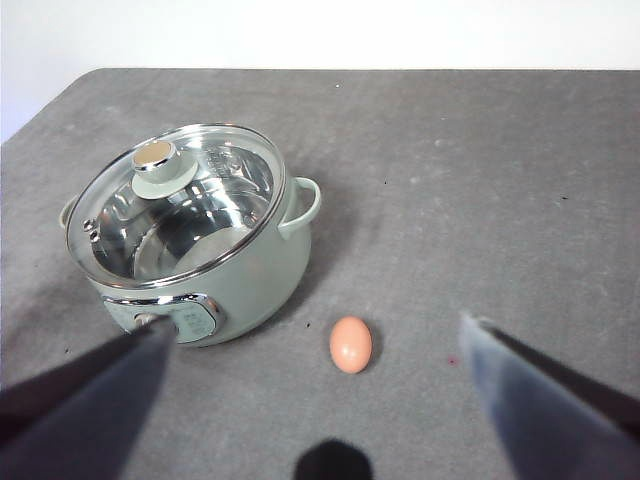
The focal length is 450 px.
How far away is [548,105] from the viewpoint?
0.65m

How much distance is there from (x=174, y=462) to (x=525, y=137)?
579 mm

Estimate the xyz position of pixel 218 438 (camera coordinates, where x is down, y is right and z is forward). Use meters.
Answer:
(0.196, -0.107, 0.443)

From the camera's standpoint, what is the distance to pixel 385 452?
1.335 feet

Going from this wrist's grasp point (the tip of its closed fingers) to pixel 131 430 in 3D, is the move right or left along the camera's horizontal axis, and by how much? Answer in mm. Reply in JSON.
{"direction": "left", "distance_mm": 46}

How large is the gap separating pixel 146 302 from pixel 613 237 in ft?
1.61

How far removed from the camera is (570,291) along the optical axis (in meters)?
0.47

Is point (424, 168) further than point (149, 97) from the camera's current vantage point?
No

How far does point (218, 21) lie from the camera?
0.83m

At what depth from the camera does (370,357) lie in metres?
0.47

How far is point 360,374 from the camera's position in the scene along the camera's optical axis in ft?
1.50

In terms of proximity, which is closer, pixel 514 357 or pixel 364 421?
pixel 514 357

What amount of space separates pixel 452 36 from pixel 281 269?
19.80 inches

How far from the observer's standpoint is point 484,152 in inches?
24.33

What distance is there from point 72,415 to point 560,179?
1.952ft

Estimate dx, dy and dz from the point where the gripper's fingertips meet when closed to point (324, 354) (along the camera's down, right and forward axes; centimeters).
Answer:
(9.7, -0.4, 34.4)

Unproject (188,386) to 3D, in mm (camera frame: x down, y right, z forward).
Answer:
(158, -149, 484)

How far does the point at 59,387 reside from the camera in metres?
0.08

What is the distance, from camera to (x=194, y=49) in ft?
2.95

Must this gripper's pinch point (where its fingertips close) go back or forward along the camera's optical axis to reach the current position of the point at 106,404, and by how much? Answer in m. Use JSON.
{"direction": "back", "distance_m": 0.039}

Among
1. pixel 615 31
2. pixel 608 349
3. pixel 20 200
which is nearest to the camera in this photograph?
pixel 608 349

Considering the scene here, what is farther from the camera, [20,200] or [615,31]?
[20,200]

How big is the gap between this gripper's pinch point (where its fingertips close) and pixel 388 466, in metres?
0.32

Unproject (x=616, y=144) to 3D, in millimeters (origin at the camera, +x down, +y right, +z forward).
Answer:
(-121, 370, 581)

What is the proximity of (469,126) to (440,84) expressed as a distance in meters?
0.12

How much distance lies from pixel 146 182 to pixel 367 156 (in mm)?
326

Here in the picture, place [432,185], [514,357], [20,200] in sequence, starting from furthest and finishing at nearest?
1. [20,200]
2. [432,185]
3. [514,357]
